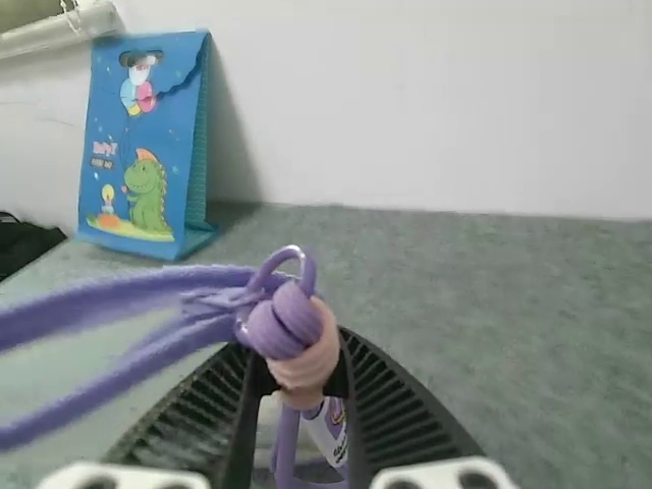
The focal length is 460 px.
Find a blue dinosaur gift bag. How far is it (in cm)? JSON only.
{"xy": [144, 167], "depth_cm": 55.2}
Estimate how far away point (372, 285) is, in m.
0.422
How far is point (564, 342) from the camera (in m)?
0.321
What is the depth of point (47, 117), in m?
0.750
